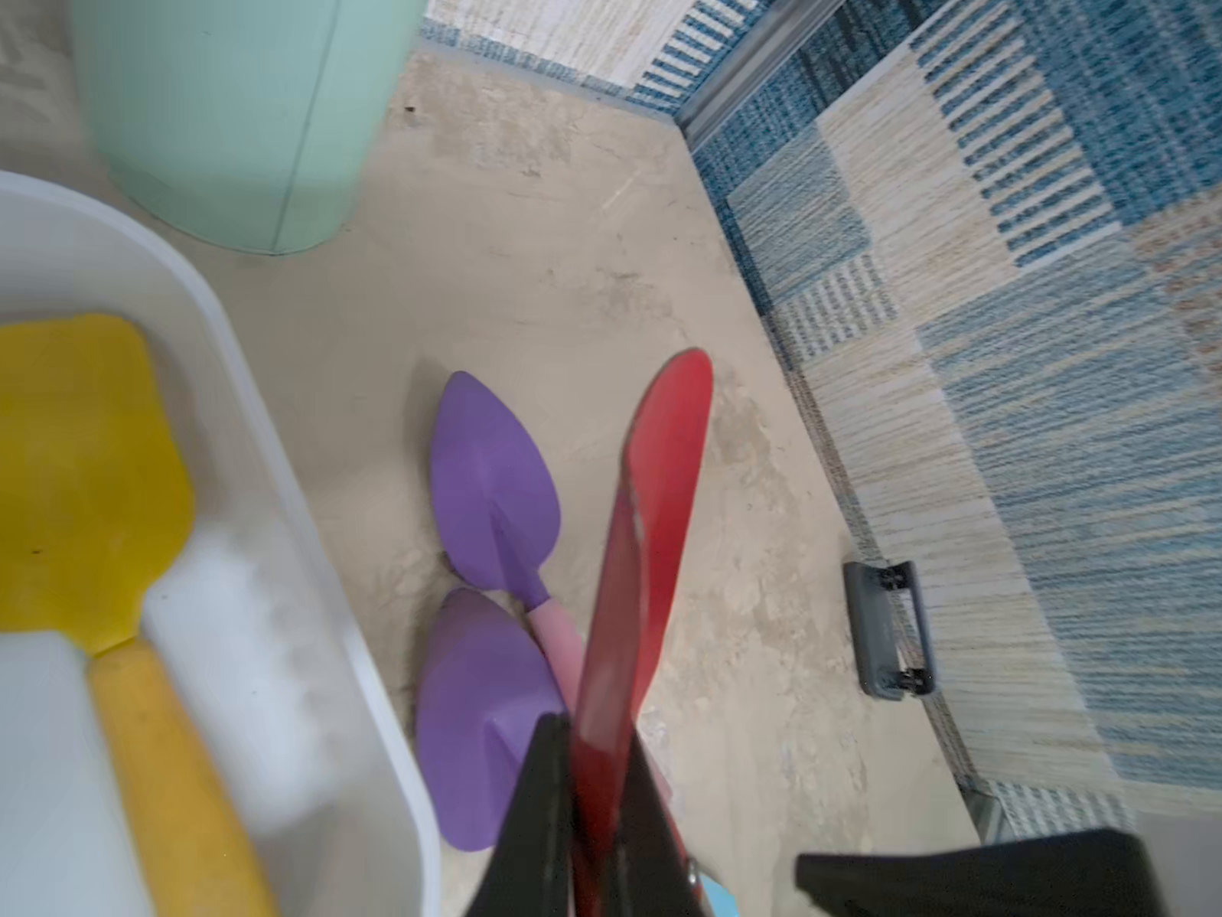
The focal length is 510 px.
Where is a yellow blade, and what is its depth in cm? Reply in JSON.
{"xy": [33, 480], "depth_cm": 15.4}
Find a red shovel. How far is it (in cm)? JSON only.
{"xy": [599, 776], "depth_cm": 7.0}
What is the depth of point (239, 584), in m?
0.19
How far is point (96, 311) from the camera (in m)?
0.17
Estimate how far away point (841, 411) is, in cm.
54.1
